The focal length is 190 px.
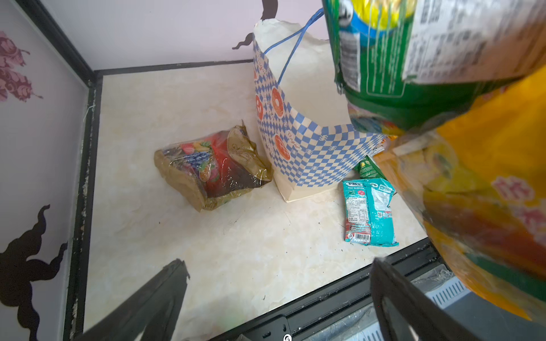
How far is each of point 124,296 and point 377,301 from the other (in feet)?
1.549

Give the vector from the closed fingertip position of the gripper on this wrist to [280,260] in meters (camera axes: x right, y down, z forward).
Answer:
(0.012, 0.156, 0.338)

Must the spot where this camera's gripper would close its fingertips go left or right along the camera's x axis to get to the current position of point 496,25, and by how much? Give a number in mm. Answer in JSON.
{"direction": "right", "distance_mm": 86}

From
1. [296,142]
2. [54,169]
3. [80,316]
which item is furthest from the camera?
[54,169]

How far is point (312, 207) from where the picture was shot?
500 millimetres

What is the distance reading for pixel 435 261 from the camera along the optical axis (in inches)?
18.86

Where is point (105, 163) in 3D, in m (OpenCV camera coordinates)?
(-0.419, 0.001, 0.471)

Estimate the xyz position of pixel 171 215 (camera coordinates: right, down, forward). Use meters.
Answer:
(-0.239, 0.113, 0.442)

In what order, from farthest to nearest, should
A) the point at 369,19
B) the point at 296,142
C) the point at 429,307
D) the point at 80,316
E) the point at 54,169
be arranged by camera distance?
the point at 54,169
the point at 80,316
the point at 296,142
the point at 369,19
the point at 429,307

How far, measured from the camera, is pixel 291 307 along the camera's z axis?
0.395 m

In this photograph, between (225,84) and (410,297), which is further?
(225,84)

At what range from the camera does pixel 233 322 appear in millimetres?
374

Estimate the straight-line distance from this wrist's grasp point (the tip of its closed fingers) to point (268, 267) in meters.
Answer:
0.368

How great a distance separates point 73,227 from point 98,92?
36.0cm

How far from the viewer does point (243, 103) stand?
2.026 feet

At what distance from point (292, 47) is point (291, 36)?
0.112 ft

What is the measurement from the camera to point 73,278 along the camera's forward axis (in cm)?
39.4

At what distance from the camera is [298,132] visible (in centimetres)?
28.8

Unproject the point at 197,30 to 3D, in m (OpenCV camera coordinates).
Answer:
(-0.248, -0.400, 0.612)

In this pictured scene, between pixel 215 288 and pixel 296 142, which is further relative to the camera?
pixel 215 288

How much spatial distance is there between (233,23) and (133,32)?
29.5 centimetres

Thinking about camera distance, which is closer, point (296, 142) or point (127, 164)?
point (296, 142)

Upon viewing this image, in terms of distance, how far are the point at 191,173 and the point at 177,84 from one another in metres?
0.351

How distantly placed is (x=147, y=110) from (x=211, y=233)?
1.269 ft

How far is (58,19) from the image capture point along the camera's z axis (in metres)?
0.482

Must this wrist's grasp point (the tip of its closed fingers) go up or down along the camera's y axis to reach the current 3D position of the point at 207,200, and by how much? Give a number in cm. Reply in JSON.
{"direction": "down", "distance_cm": 2.8}

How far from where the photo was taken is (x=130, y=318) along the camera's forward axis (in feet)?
0.202
